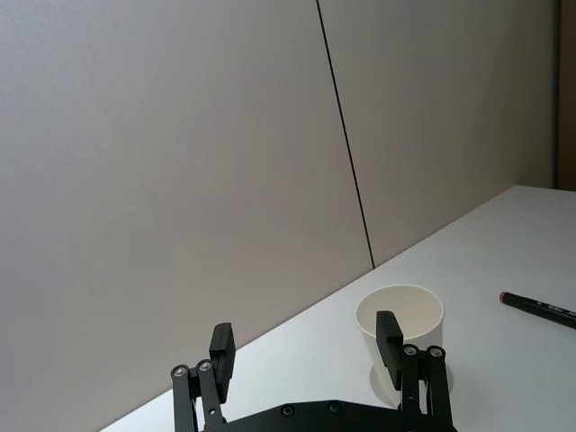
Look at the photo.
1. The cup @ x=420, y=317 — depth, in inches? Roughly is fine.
15
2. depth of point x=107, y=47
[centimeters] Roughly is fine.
40
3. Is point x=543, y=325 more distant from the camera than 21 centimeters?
Yes.
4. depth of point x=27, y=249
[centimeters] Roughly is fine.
40
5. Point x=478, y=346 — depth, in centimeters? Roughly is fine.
46
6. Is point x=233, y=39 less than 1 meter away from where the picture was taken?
Yes.
